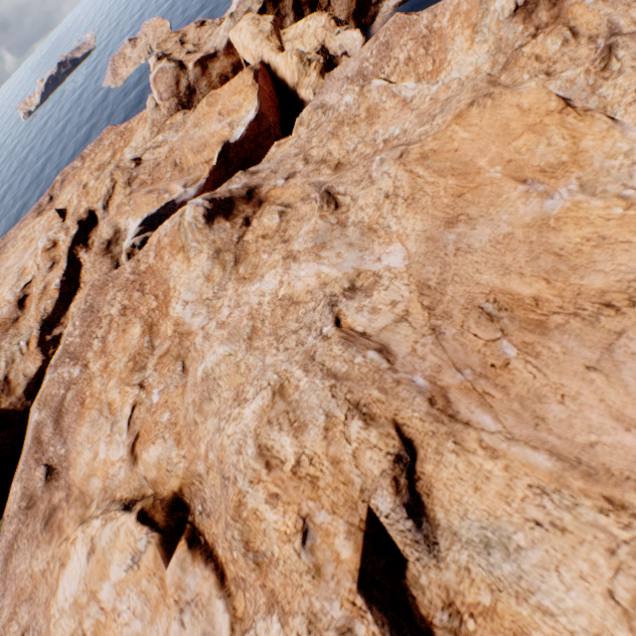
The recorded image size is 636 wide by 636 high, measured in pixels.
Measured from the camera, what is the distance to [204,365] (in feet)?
59.4

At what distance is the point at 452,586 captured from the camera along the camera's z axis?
9.62m

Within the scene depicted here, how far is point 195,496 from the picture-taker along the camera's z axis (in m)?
14.8

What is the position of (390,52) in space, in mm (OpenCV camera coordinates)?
(6393, -23589, 28219)

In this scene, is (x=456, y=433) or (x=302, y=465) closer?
(x=456, y=433)

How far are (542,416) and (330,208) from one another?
14721 mm

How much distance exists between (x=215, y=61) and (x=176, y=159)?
2088 centimetres

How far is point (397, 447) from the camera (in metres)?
10.3

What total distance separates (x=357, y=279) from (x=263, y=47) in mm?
37937

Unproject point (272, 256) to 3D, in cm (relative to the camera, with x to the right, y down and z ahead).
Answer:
(-278, -376, 1958)

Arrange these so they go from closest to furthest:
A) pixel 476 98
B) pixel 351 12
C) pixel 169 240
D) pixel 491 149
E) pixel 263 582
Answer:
pixel 263 582 < pixel 491 149 < pixel 476 98 < pixel 169 240 < pixel 351 12

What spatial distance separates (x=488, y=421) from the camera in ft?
33.0

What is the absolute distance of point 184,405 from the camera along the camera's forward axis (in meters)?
17.8

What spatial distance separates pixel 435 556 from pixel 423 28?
1442 inches

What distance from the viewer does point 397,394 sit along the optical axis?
11.1 m

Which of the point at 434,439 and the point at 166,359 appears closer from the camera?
the point at 434,439

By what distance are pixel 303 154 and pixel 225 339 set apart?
53.4ft

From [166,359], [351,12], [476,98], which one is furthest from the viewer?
[351,12]

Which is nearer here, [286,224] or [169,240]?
[286,224]

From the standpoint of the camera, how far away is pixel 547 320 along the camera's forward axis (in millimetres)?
11523

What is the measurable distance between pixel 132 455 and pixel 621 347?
22287 mm

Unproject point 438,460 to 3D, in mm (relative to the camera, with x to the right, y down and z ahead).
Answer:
(3877, 4579, 10211)

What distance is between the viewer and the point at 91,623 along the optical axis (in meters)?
13.1
